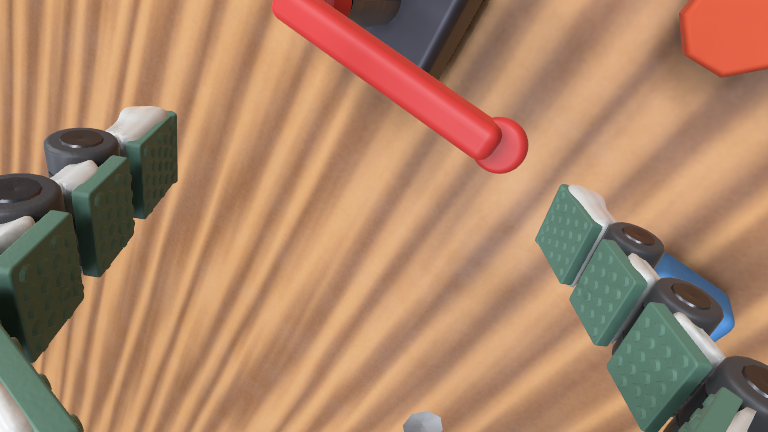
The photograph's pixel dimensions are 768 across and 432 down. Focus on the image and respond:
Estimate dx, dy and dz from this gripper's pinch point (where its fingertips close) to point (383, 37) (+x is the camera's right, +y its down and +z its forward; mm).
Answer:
(3, -111, 179)

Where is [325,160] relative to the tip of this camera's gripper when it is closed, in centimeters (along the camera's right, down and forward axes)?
(-5.4, -4.4, 32.4)

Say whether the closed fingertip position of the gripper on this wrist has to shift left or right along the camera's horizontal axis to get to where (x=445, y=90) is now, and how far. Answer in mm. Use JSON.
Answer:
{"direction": "right", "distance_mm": 31}

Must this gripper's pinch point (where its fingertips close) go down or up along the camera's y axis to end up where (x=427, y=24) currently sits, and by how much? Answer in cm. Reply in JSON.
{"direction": "up", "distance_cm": 11.3}

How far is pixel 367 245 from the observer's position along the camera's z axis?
1.603 feet

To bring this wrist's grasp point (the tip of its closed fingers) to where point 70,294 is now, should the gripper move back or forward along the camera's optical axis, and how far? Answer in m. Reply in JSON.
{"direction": "back", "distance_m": 0.056}

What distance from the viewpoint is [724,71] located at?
26.7 centimetres

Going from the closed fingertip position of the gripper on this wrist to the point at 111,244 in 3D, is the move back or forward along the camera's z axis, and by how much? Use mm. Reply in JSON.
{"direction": "back", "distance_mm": 41}

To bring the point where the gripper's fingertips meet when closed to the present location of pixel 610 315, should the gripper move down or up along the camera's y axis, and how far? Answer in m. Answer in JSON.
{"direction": "down", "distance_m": 0.036}

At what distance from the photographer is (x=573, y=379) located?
43.6 cm

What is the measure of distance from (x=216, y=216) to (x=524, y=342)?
14.87 inches

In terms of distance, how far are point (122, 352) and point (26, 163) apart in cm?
34.2

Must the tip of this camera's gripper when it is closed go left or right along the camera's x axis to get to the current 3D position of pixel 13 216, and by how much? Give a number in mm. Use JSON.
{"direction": "left", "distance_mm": 62}

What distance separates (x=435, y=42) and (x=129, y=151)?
0.241m

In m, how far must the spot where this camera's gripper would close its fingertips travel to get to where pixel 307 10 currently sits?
0.117

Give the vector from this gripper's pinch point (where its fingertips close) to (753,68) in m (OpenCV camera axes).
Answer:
(0.205, -0.069, 0.112)

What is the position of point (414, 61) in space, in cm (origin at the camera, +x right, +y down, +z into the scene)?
(2.1, -10.5, 32.4)

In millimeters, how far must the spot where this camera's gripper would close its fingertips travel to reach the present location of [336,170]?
327

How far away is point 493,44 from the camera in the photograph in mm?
361

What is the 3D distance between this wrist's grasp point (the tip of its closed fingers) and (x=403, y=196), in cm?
29.9
